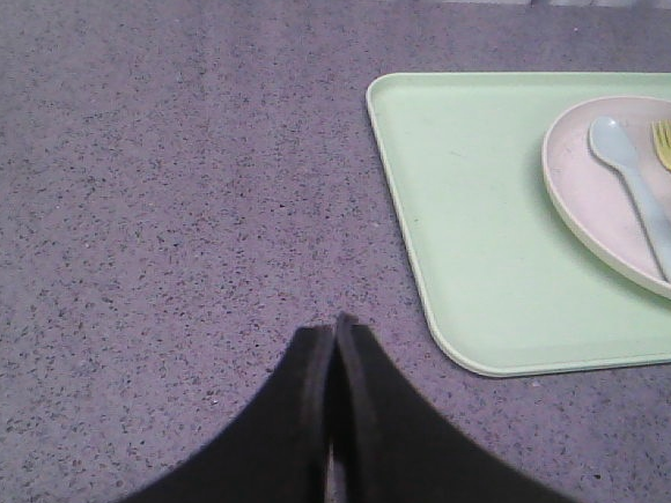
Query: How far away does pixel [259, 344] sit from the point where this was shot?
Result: 31.0 cm
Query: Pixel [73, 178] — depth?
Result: 37.2 cm
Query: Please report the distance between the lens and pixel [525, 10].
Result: 57.7 cm
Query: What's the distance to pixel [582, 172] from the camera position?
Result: 41.4 cm
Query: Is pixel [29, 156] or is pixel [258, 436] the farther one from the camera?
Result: pixel [29, 156]
